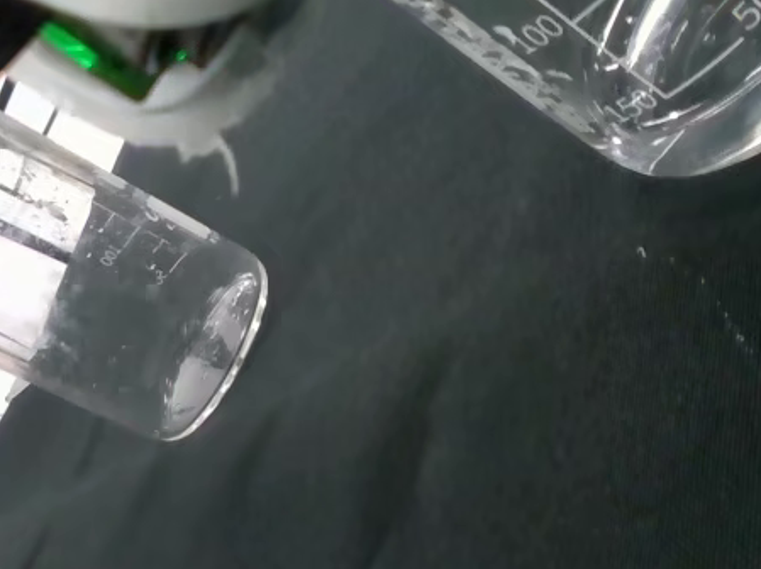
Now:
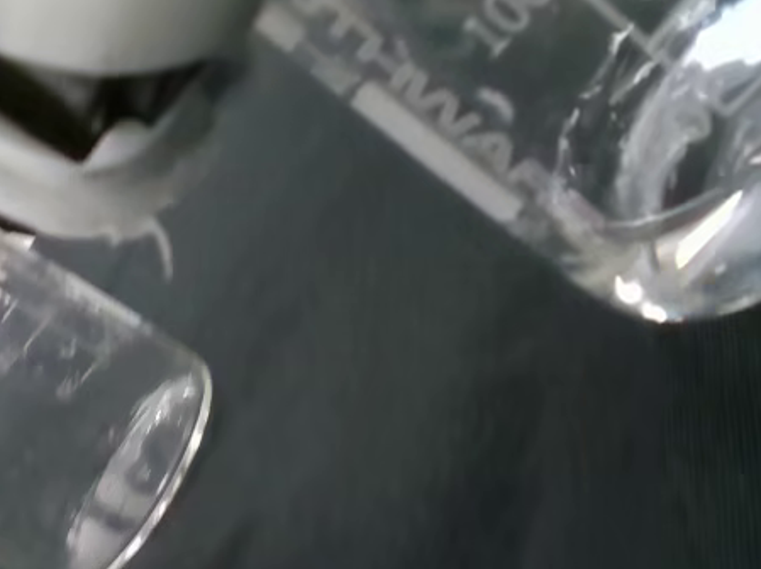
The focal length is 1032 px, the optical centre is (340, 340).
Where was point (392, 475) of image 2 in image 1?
[375, 379]
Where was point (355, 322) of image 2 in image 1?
[370, 243]
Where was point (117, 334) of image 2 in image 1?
[191, 242]
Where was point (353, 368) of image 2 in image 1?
[364, 284]
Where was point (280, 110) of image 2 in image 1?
[345, 7]
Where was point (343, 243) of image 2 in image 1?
[372, 164]
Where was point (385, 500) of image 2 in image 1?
[368, 398]
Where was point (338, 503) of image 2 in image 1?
[340, 396]
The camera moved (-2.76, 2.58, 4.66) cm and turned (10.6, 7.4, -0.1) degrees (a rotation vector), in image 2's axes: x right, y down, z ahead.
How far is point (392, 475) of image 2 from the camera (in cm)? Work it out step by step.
Match in image 1: (375, 379)
Lens distortion: small
With the camera's turn undone = (375, 379) rotated by (-10.6, -7.4, 0.1) degrees = (240, 575)
Disparity in x = 240 - 392 = -152 px
Pixels from centre = 240 - 340 = -100 px
Depth = (focal length * move right - pixels from centre * move ahead) / disparity = (1032 * (-2.76) - (-100) * 4.66) / (-152) = (-2848.32 - (-466)) / (-152) = -2382.32 / (-152) = 15.7 cm
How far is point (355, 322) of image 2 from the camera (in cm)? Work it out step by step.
Match in image 1: (370, 243)
Lens distortion: small
With the camera's turn undone = (370, 243) rotated by (-10.6, -7.4, 0.1) degrees = (236, 435)
Disparity in x = 236 - 355 = -119 px
Pixels from centre = 236 - 340 = -104 px
Depth = (focal length * move right - pixels from centre * move ahead) / disparity = (1032 * (-2.76) - (-104) * 4.66) / (-119) = (-2848.32 - (-484.64)) / (-119) = -2363.68 / (-119) = 19.9 cm
